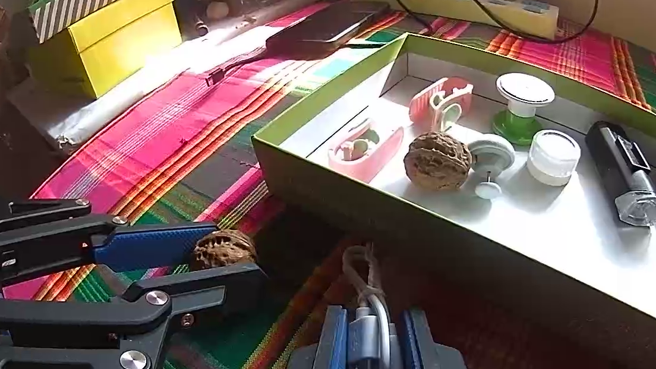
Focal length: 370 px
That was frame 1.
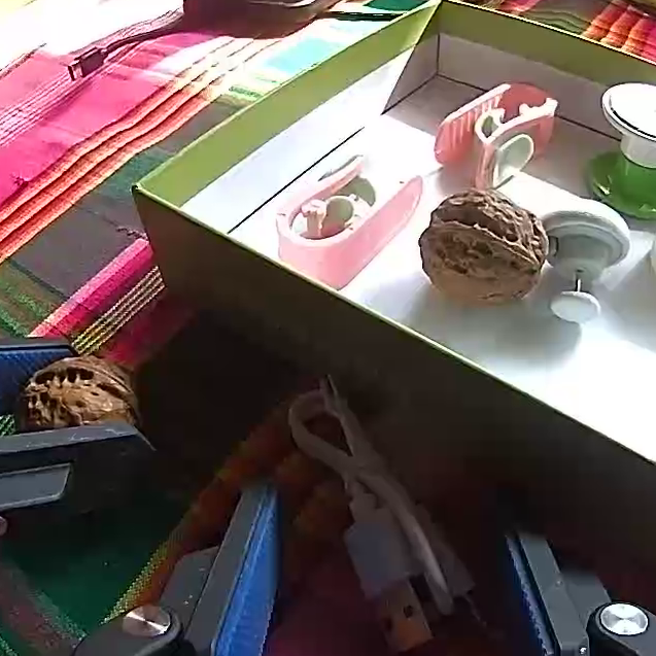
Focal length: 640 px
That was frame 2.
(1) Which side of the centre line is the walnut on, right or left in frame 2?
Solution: Right.
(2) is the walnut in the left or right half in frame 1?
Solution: Right.
